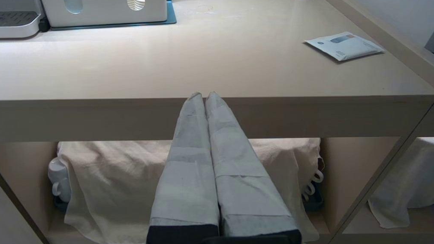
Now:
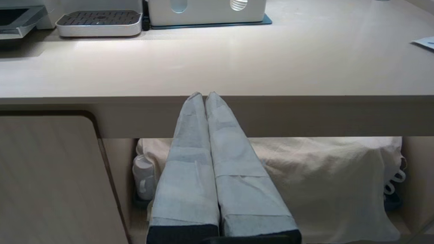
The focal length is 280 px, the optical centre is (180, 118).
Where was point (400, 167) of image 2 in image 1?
[318, 168]
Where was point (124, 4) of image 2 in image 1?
[24, 4]
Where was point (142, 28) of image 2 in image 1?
[39, 30]
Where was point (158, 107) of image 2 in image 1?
[19, 111]
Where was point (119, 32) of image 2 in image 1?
[11, 34]
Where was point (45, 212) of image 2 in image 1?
out of view
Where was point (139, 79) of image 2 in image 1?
[6, 82]
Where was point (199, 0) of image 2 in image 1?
[95, 0]
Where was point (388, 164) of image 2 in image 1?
[303, 165]
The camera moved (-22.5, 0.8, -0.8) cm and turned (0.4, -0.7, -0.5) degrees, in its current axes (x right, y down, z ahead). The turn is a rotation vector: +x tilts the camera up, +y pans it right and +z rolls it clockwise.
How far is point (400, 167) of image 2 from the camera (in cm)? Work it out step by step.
Same point in image 1: (318, 168)
Lens distortion: small
Without the rotation = (318, 168) rotated by (-0.4, 0.7, 0.5) degrees = (322, 172)
Parallax in x = 322 - 400 = -78 px
Pixels from centre = 322 - 180 = 142 px
Depth = (focal length * move right - pixels from centre * move ahead) / parallax = (280 * (-22.5) - 142 * (-0.8)) / (-78) = (-6300 - (-113.6)) / (-78) = -6186.4 / (-78) = 79.3 cm
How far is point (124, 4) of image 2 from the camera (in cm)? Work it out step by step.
Same point in image 1: (24, 4)
Lens distortion: small
Without the rotation = (24, 4) rotated by (-0.4, 0.7, 0.5) degrees = (30, 6)
Parallax in x = 30 - 124 = -94 px
Pixels from centre = 30 - 180 = -150 px
Depth = (focal length * move right - pixels from centre * move ahead) / parallax = (280 * (-22.5) - (-150) * (-0.8)) / (-94) = (-6300 - 120) / (-94) = -6420 / (-94) = 68.3 cm
